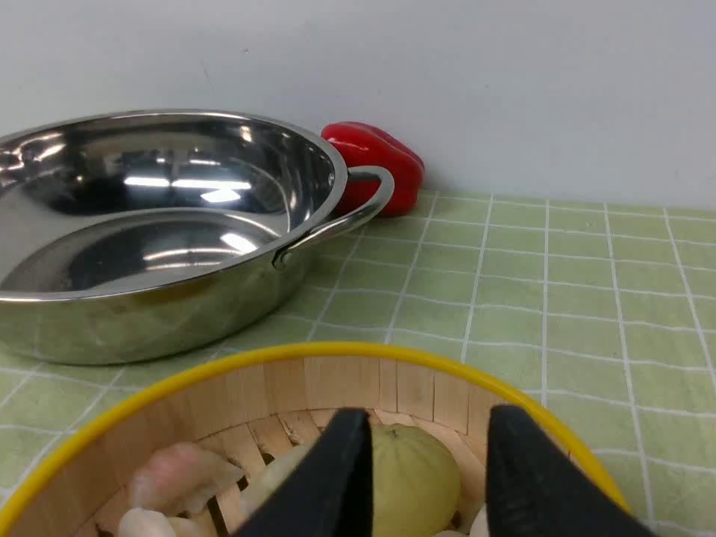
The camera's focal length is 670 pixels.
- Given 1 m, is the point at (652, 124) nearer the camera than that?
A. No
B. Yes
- B
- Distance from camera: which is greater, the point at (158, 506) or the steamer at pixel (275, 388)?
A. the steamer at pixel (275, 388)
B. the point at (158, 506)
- A
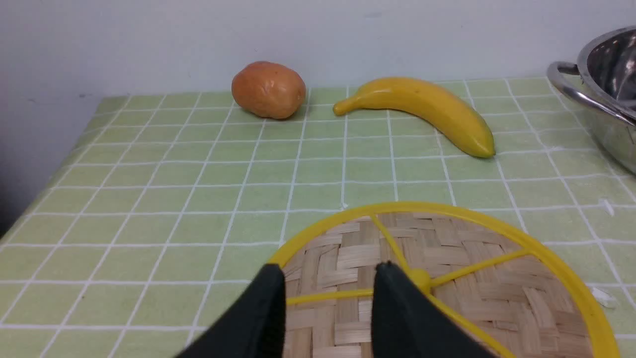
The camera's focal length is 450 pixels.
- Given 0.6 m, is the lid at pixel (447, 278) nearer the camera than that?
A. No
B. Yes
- B
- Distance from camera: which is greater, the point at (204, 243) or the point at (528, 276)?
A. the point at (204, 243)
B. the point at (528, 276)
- A
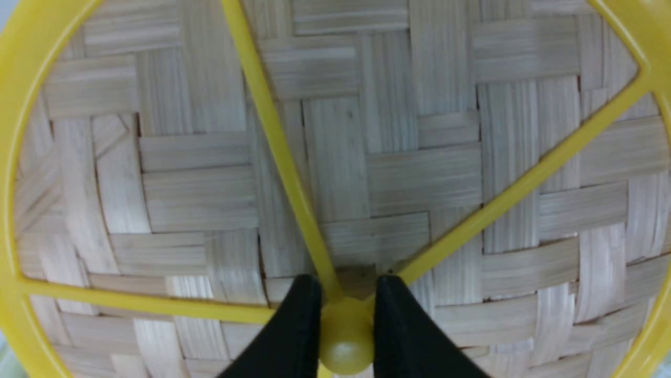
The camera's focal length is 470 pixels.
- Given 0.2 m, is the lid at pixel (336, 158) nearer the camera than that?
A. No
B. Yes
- B
